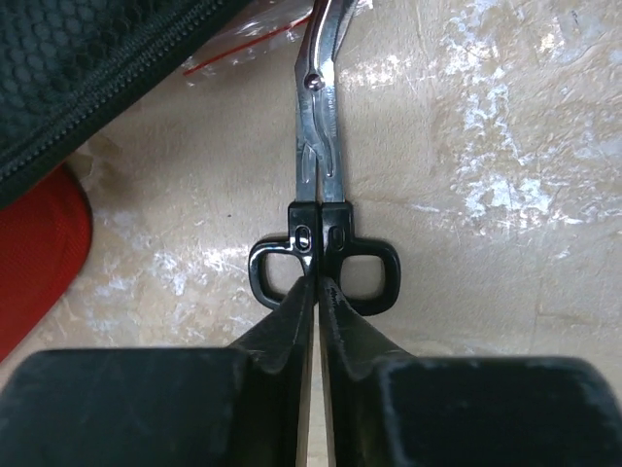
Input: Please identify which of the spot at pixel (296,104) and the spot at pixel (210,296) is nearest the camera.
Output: Of the spot at pixel (296,104) and the spot at pixel (210,296), the one in front from the camera's view is the spot at pixel (296,104).
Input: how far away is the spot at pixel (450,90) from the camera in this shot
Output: The scene depth at the spot at pixel (450,90) is 13.1 cm.
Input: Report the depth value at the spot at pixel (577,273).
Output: The spot at pixel (577,273) lies at roughly 14.1 cm from the camera.
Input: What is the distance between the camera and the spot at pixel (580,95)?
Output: From where the picture was taken, the spot at pixel (580,95) is about 12.4 cm away.
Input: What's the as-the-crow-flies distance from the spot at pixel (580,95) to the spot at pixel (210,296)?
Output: Straight-line distance, the spot at pixel (580,95) to the spot at pixel (210,296): 16.1 cm.
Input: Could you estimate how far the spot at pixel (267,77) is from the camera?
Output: The scene depth at the spot at pixel (267,77) is 14.0 cm.
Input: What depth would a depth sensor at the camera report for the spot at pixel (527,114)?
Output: The distance from the camera to the spot at pixel (527,114) is 12.9 cm.
